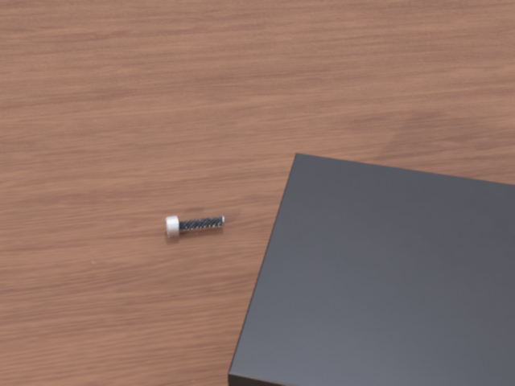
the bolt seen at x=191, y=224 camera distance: 45 centimeters
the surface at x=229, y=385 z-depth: 26 centimeters
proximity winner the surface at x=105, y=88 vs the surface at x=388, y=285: the surface at x=388, y=285
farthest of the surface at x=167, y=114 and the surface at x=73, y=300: the surface at x=167, y=114
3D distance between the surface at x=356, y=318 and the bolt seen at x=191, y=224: 20 centimeters
